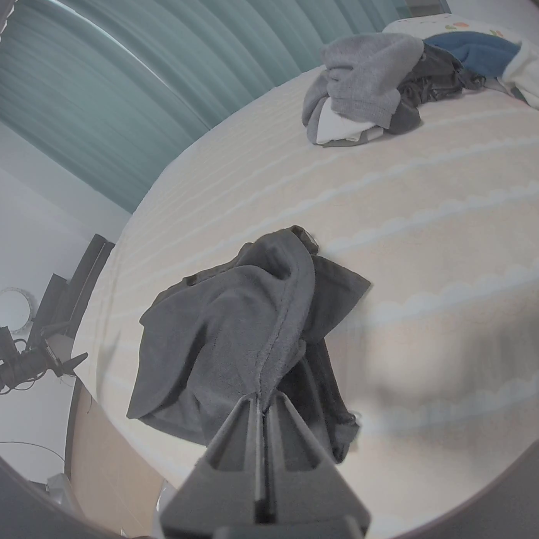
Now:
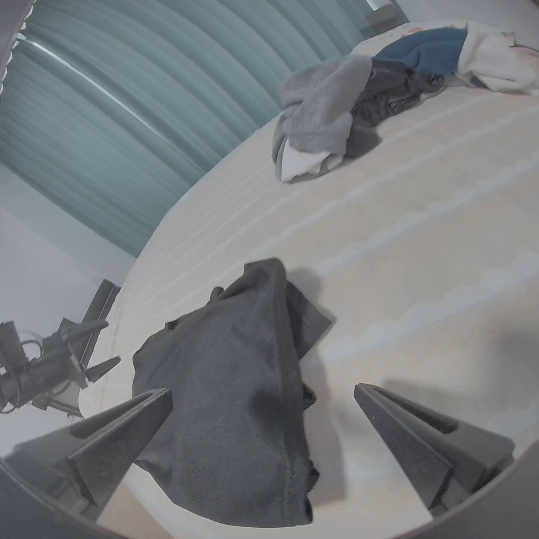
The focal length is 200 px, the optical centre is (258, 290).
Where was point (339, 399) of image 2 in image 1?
[381, 359]
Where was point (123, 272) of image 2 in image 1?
[118, 226]
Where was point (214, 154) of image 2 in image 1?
[221, 107]
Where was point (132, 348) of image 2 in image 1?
[136, 305]
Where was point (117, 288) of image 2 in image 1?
[110, 244]
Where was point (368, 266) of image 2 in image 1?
[411, 240]
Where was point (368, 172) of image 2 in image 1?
[409, 151]
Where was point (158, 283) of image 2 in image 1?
[164, 237]
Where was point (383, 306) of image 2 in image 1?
[424, 279]
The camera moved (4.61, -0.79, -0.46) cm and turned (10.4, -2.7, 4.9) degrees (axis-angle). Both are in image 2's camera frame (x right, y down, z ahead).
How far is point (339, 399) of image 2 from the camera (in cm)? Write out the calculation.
Match in image 1: (381, 359)
Lens distortion: too large to triangulate
Estimated depth ≈ 11.4 cm
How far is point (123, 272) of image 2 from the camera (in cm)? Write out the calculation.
Match in image 1: (118, 226)
Lens distortion: too large to triangulate
Estimated depth ≈ 229.7 cm
